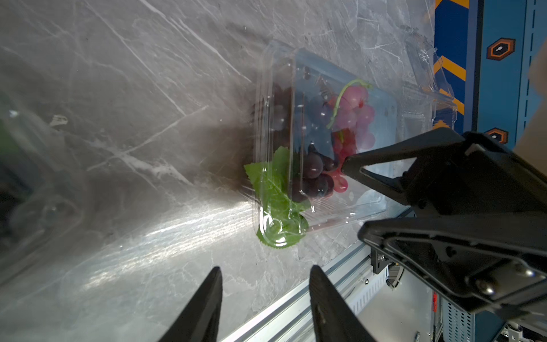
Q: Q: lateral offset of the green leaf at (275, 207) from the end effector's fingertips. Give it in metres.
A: Roughly 0.005m right for the green leaf at (275, 207).
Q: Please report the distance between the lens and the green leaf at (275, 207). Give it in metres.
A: The camera is 0.133m from the green leaf at (275, 207).
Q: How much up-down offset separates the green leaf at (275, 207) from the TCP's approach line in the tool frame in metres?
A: Should be 0.005m up.
